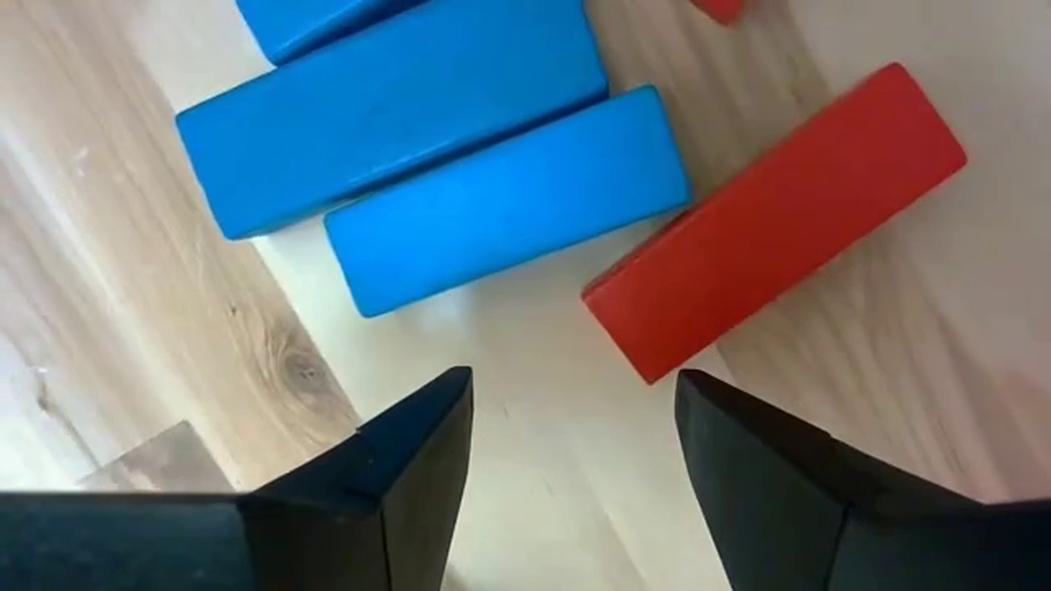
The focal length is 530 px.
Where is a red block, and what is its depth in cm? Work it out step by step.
Position in the image: (772, 222)
Endpoints: (612, 338), (934, 108)
Size in pixels = √((934 - 612)² + (338 - 108)²) = 396 px
Physical size ≈ 7.4 cm
Distance from the camera = focal length × physical size / size in pixels = 530 × 7.4 / 396 = 9.9 cm
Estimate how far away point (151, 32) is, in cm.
12.5
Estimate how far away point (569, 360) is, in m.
0.13
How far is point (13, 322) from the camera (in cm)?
14.2
